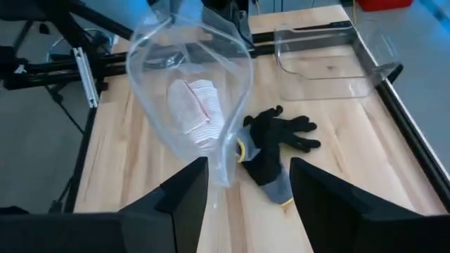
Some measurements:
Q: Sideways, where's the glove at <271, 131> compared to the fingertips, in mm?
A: 74 millimetres to the right
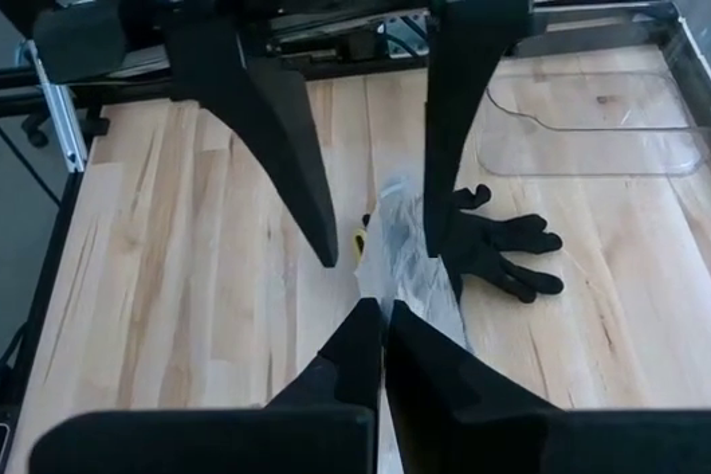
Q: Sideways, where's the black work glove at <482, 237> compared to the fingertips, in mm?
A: 121 millimetres to the right
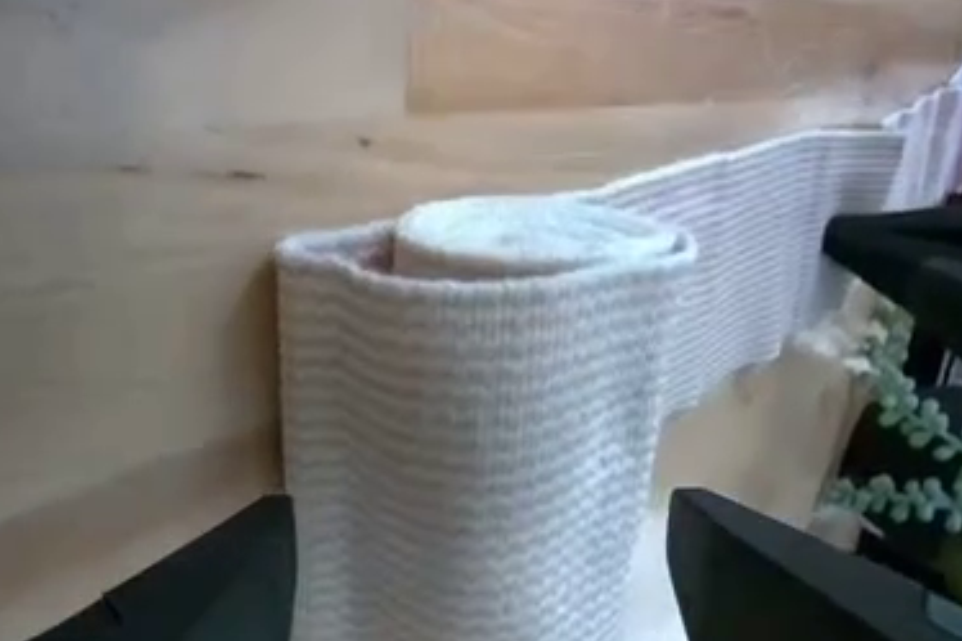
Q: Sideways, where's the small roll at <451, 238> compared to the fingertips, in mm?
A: 5 millimetres to the left
